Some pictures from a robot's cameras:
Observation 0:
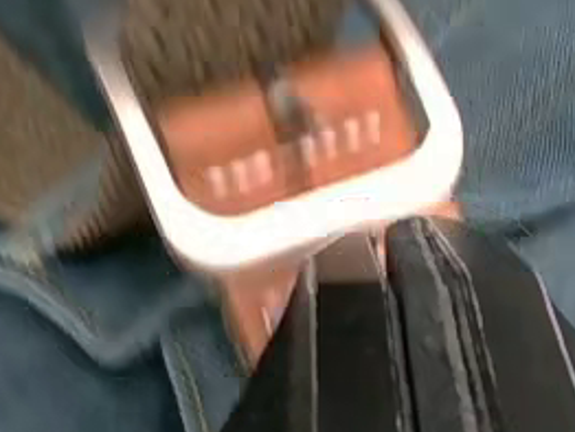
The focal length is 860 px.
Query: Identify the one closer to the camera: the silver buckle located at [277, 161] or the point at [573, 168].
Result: The silver buckle located at [277, 161].
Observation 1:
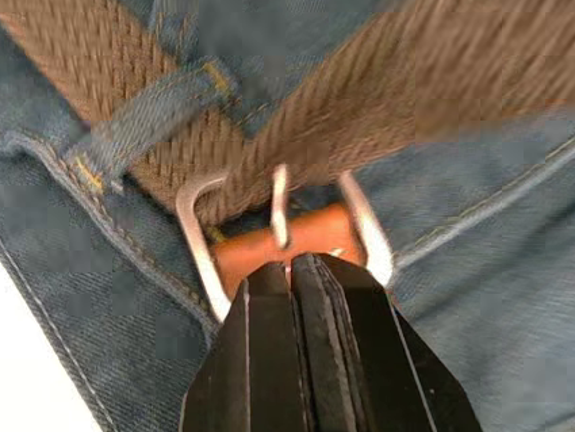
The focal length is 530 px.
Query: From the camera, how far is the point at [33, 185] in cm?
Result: 14.7cm.
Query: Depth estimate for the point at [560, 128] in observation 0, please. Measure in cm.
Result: 18.9cm.
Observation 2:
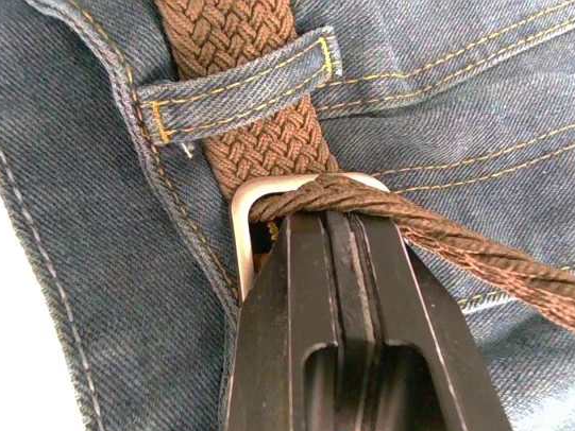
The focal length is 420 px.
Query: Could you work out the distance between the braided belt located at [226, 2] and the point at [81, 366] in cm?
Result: 8.4cm.
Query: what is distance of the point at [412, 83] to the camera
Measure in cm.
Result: 12.3cm.
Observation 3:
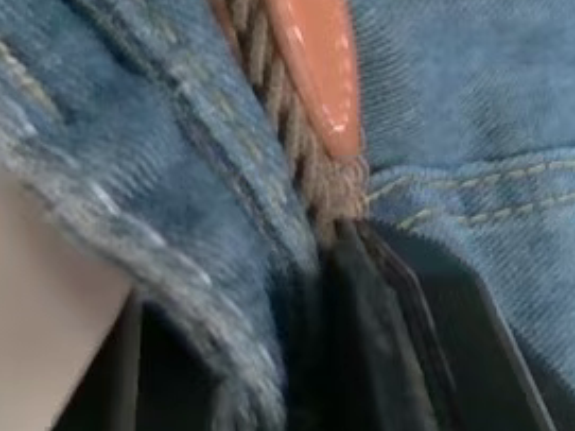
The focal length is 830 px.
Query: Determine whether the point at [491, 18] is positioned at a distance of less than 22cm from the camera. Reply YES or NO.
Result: YES.
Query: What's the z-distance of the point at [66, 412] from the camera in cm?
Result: 6.4cm.
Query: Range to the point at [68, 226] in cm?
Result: 6.8cm.
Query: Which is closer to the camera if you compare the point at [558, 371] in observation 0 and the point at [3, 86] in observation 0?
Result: The point at [558, 371] in observation 0.
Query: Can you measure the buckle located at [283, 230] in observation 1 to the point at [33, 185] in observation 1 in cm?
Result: 7.9cm.
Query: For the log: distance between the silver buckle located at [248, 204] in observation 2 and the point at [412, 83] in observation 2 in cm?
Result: 6.6cm.
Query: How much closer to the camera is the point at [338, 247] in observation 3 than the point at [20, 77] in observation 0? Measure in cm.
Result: 10.0cm.
